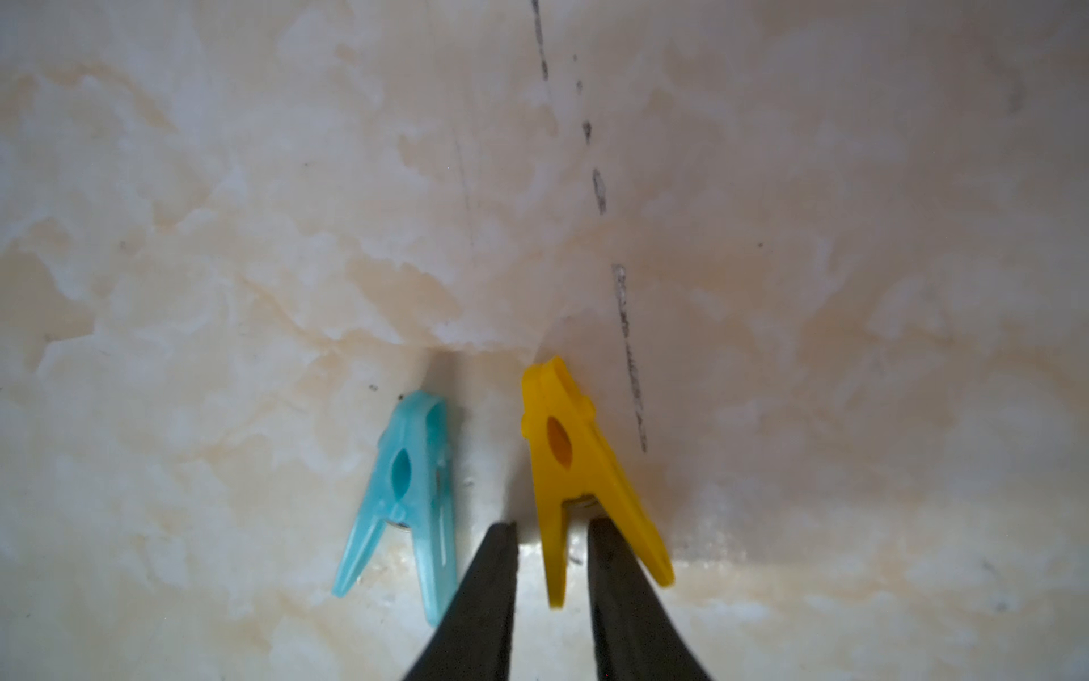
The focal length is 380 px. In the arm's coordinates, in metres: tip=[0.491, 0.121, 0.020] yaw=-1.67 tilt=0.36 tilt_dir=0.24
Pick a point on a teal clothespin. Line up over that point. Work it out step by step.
Teal clothespin: pixel (412, 488)
Where the gripper would land: (548, 554)
Offset right in the image ≈ -0.031 m
Offset up in the image ≈ 0.018 m
Image right, in the arm's axes = (cos(yaw), sin(yaw)) = (cos(-1.67), sin(-1.67)) = (-0.099, -0.995)
Image up, in the arm's axes = (-sin(yaw), cos(yaw)) = (0.995, -0.099)
Move = offset right * image right + offset up * image up = -0.031 * (-0.099, -0.995) + 0.018 * (0.995, -0.099) = (0.021, 0.029) m
Goal = tip + move = (0.491, 0.121) + (0.021, 0.029) = (0.512, 0.150) m
Distance to move = sqrt(0.021^2 + 0.029^2) = 0.036 m
Lined up before the move (within 0.02 m)? 0.036 >= 0.02, so no
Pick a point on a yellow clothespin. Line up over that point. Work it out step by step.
Yellow clothespin: pixel (574, 458)
Where the gripper would land: (548, 554)
Offset right in the image ≈ 0.006 m
Offset up in the image ≈ 0.028 m
Image right, in the arm's axes = (cos(yaw), sin(yaw)) = (cos(-1.67), sin(-1.67)) = (-0.099, -0.995)
Image up, in the arm's axes = (-sin(yaw), cos(yaw)) = (0.995, -0.099)
Move = offset right * image right + offset up * image up = 0.006 * (-0.099, -0.995) + 0.028 * (0.995, -0.099) = (0.027, -0.009) m
Goal = tip + move = (0.491, 0.121) + (0.027, -0.009) = (0.518, 0.112) m
Distance to move = sqrt(0.027^2 + (-0.009)^2) = 0.028 m
Lined up before the move (within 0.02 m)? 0.028 >= 0.02, so no
